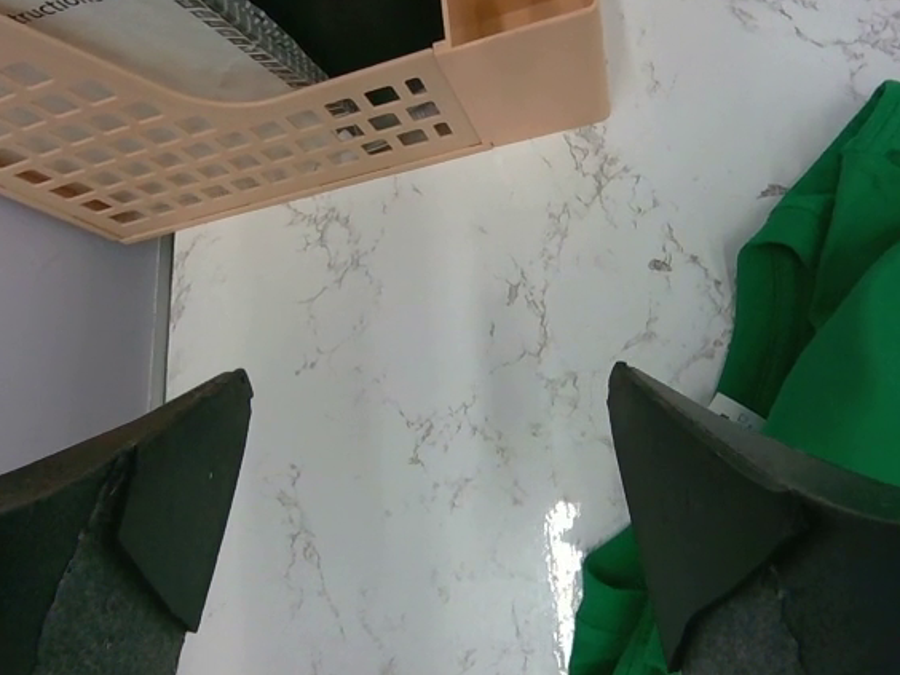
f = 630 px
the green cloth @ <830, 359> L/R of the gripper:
Right
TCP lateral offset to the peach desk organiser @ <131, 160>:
Left by 15.5 cm
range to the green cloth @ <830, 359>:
23.7 cm
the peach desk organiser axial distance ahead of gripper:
18.5 cm
